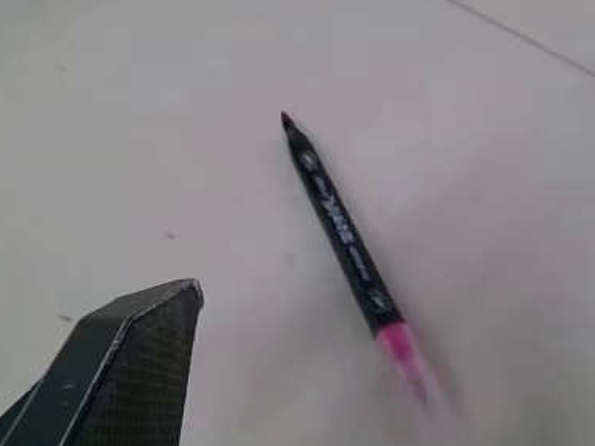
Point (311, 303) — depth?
Estimated at 19.8 centimetres.
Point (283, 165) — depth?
Estimated at 23.8 centimetres.
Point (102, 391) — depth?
Estimated at 6.6 centimetres.
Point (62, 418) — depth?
Estimated at 6.2 centimetres.
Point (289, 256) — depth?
Estimated at 21.2 centimetres.
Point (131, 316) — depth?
Estimated at 7.8 centimetres.
